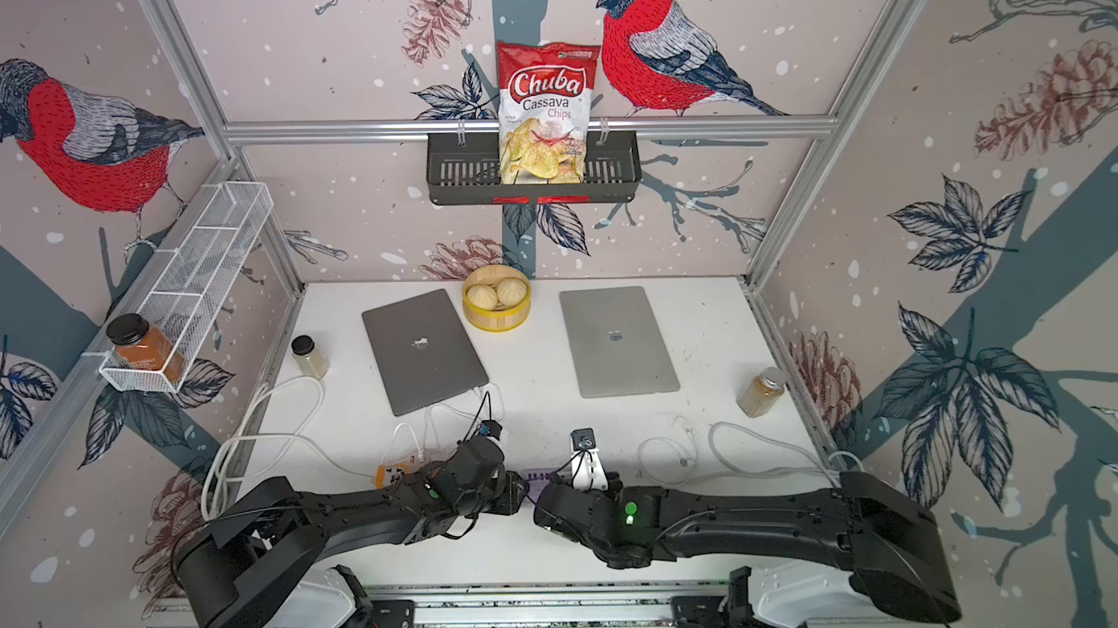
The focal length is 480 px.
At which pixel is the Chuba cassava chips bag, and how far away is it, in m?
(544, 89), 0.864 m
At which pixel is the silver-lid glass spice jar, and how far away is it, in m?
(761, 393), 0.927 m
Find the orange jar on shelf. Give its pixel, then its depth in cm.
(161, 341), 64.7 cm
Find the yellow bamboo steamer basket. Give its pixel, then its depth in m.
(497, 298), 1.131 m
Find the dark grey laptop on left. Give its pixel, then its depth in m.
(424, 356), 1.080 m
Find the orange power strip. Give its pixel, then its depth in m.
(386, 472), 0.881 m
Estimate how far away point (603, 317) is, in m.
1.155
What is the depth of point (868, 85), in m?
0.869
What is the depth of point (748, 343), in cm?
110.9
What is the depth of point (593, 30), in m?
0.847
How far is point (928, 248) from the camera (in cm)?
76.9
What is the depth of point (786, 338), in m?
1.152
